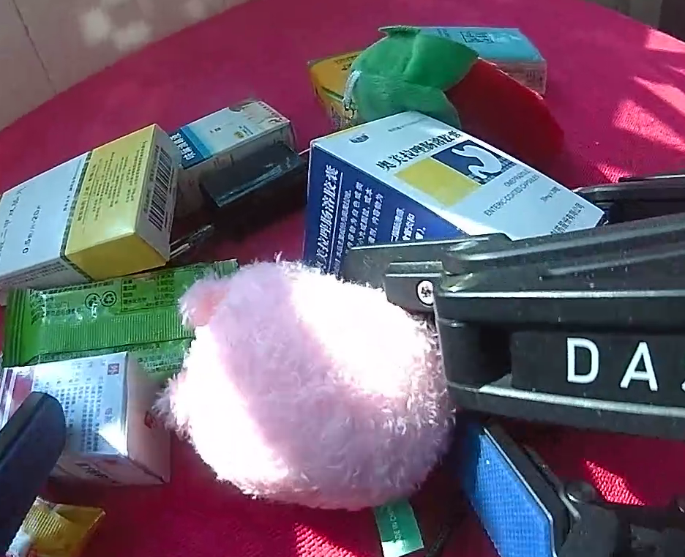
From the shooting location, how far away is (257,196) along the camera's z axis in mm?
178

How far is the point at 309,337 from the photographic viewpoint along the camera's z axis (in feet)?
0.331

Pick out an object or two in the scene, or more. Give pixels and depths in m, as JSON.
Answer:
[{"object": "white-and-red carton", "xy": [93, 419], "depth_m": 0.103}, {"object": "pink fluffy toy", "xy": [309, 383], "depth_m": 0.096}, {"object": "green sachet", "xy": [104, 309], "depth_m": 0.144}, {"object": "yellow snack wrapper", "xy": [53, 544], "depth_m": 0.090}]

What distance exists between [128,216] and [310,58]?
213mm

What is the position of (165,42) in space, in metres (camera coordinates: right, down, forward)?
(-0.157, -0.222, 0.355)

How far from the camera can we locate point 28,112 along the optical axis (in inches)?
12.00

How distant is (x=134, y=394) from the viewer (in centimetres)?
11.1

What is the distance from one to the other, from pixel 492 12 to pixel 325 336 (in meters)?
0.368

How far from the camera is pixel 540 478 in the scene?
0.078 m

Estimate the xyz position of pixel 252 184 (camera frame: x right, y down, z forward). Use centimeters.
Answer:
(-3.6, -3.8, 17.8)

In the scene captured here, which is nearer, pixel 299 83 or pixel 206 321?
pixel 206 321

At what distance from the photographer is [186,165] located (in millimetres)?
182

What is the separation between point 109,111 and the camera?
10.94 inches

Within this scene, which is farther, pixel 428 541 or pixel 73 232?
pixel 73 232

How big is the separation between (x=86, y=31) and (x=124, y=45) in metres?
0.041

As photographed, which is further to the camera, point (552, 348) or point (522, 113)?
point (522, 113)

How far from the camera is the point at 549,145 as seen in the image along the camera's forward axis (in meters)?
0.179

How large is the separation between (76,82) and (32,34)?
6.4 cm
